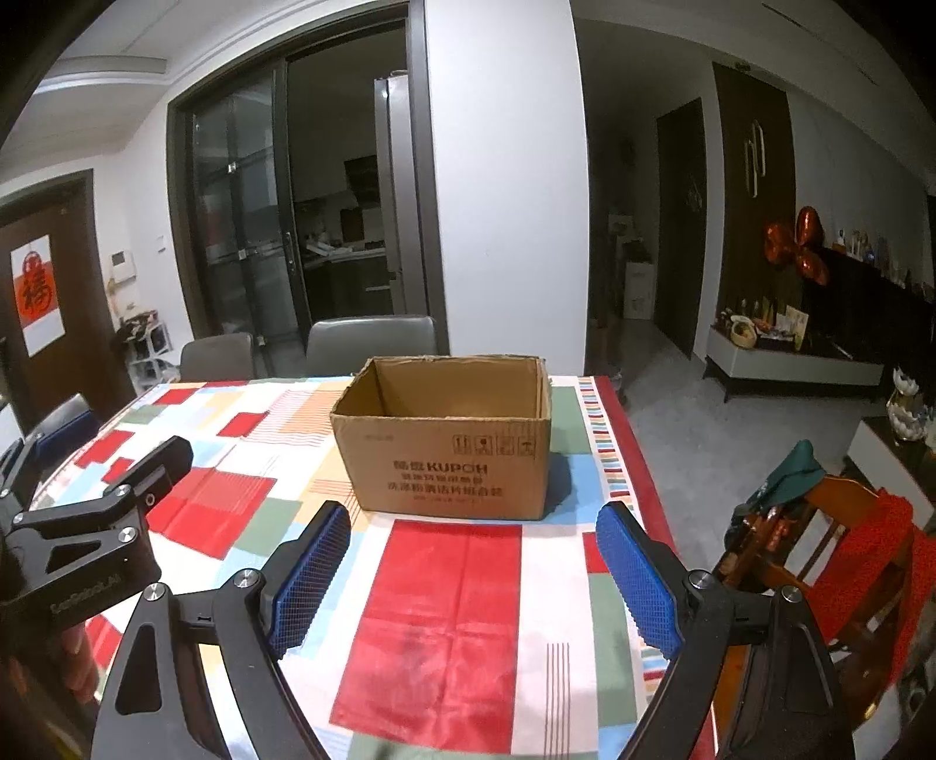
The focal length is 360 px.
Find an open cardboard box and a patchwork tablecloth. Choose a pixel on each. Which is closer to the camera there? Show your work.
Open cardboard box: pixel (447, 453), depth ≈ 37.3 cm
Patchwork tablecloth: pixel (450, 631), depth ≈ 30.1 cm
Depths: 30.1 < 37.3
Answer: patchwork tablecloth
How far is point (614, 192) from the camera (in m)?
3.120
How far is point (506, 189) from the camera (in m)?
1.220
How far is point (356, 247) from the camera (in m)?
3.418
